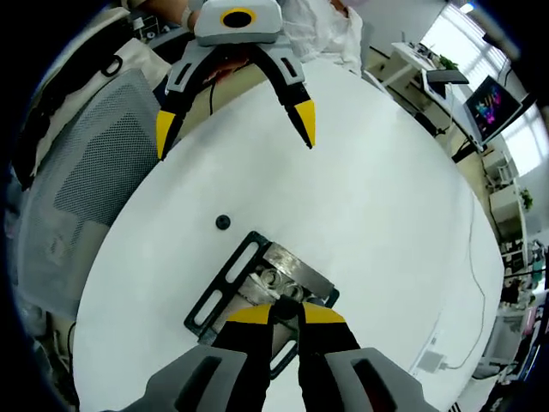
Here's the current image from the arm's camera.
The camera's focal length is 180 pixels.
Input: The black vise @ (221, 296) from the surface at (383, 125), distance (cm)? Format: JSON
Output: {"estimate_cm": 43}
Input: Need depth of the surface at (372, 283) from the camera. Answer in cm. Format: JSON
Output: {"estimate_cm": 22}
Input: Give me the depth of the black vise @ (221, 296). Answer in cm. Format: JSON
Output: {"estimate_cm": 19}
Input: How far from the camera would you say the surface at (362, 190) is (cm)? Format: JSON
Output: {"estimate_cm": 26}
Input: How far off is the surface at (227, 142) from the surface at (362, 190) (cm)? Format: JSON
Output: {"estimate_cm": 22}
